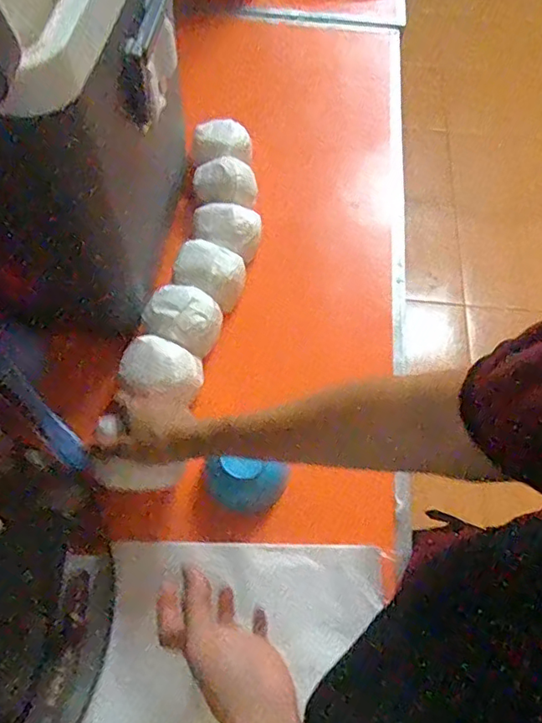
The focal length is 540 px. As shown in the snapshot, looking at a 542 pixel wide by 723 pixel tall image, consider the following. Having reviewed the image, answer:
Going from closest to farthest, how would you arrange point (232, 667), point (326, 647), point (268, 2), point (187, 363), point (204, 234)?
1. point (232, 667)
2. point (326, 647)
3. point (187, 363)
4. point (204, 234)
5. point (268, 2)

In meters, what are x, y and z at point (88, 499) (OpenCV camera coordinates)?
(-0.182, 0.138, 0.537)

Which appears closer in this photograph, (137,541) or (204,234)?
(137,541)

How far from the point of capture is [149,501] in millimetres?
559

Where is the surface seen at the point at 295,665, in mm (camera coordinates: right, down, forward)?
(22, 271, 482)

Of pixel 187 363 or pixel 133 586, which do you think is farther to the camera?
pixel 187 363

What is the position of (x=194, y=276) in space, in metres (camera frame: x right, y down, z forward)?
(-0.088, -0.097, 0.618)

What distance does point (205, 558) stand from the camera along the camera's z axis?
52.4cm

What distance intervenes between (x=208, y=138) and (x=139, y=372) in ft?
1.199

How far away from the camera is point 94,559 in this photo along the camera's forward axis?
0.511 meters

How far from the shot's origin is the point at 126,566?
51.9cm

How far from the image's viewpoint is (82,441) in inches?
22.46

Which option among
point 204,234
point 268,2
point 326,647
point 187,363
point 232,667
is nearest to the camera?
point 232,667

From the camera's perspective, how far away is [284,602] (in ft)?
1.664

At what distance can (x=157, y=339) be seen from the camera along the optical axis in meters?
0.585

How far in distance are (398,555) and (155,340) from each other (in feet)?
1.085

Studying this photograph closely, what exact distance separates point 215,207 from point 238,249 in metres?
0.062

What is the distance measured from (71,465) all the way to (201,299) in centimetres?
22.7

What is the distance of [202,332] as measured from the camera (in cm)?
60.8

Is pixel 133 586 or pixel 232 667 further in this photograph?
pixel 133 586

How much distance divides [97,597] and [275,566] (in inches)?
6.56

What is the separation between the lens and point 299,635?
0.494m

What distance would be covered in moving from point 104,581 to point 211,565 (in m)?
0.099
